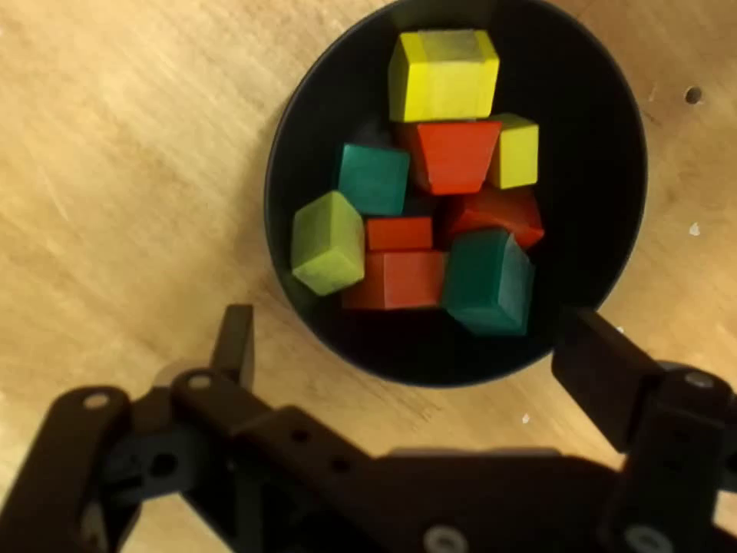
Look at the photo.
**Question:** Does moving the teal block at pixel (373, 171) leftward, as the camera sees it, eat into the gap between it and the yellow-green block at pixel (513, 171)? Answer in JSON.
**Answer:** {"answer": "no"}

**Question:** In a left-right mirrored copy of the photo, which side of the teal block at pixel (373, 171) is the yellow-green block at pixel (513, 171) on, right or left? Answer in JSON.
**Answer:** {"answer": "left"}

